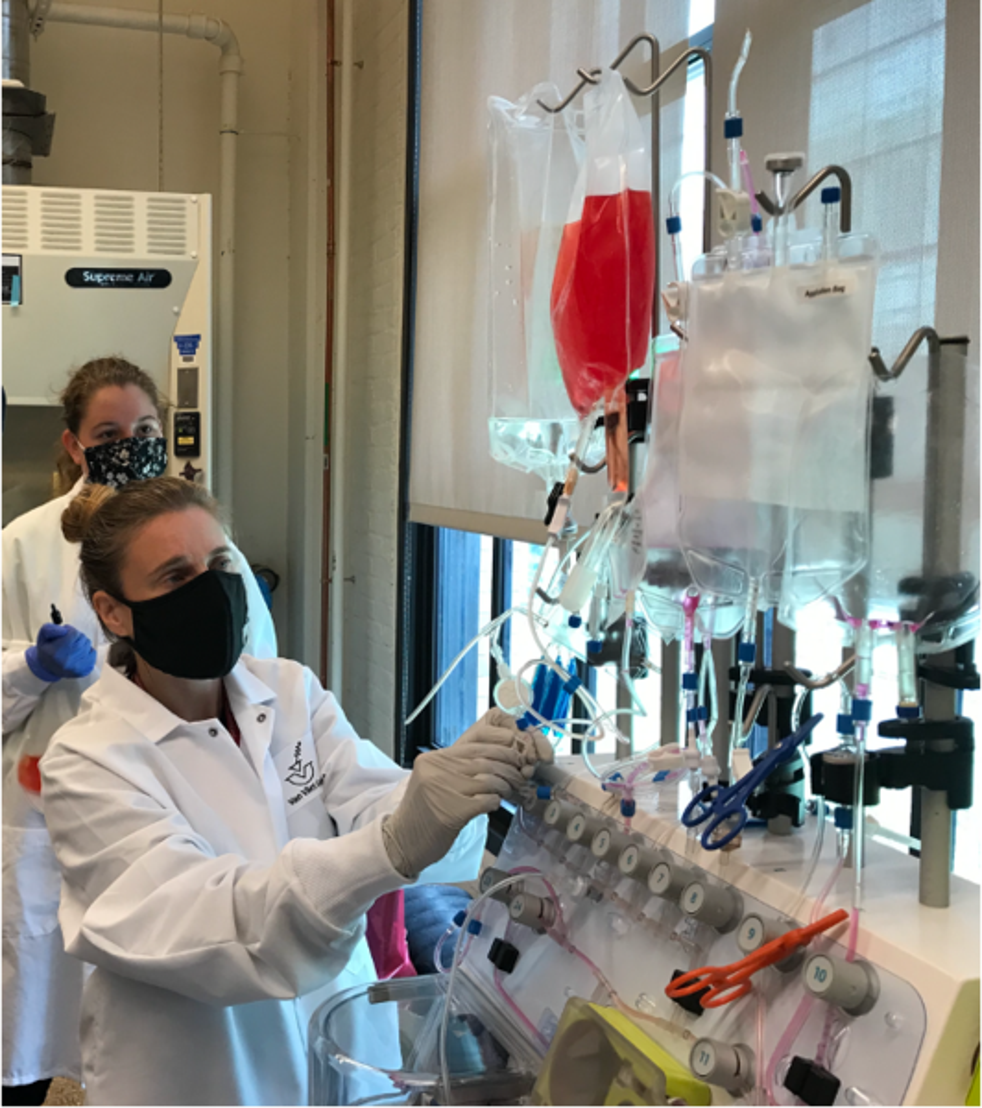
Please, the length of the metal rod at <942, 566>? In feet, please. 1.2
what length is the plastic iv bag at <528, 281>
In feet, please. 1.1
Seen from the camera, which is farther off, the orange clamp at <748, 966> or the clear plastic tray? clear plastic tray
How long would the red blood bag at <608, 255> be if I held it up to a ruler? In feet, please. 0.9
Figure out whether the metal rod at <942, 566> or the red blood bag at <608, 255> is nearer the camera. metal rod
